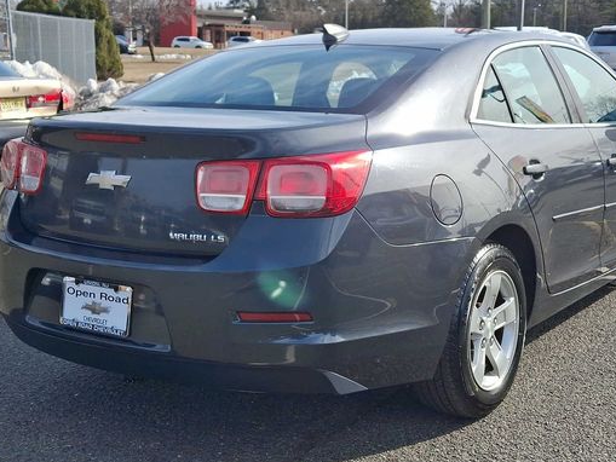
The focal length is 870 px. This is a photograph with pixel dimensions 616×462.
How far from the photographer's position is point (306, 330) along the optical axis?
9.42 feet

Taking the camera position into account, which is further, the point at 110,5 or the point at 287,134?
the point at 110,5

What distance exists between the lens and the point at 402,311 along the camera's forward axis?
3037 mm

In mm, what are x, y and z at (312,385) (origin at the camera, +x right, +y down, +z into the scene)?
(17, 525, 2972)

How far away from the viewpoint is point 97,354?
125 inches

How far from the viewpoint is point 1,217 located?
3486 millimetres

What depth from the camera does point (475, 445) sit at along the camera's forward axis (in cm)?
326

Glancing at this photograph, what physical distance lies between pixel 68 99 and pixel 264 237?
8.15 metres

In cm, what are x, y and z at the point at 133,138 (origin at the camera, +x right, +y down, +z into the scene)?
(-61, -32, 305)

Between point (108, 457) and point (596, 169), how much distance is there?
2569 millimetres

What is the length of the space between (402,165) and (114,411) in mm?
1602

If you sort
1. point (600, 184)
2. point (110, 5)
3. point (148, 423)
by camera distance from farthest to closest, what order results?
point (110, 5) > point (600, 184) > point (148, 423)

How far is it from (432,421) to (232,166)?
4.48ft

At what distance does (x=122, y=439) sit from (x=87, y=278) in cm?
68

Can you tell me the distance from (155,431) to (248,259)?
3.29 ft

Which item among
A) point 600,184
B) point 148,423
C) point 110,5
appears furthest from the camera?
point 110,5

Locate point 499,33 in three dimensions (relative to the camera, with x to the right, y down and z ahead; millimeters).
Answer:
(912, -944, 4092)

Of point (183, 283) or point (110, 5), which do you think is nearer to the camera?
point (183, 283)

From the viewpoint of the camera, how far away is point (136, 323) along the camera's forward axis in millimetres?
3052

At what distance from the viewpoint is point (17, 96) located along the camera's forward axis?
30.8 ft

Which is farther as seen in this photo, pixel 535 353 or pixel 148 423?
pixel 535 353

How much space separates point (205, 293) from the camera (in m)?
2.88

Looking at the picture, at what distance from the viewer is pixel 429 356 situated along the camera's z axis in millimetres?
3161
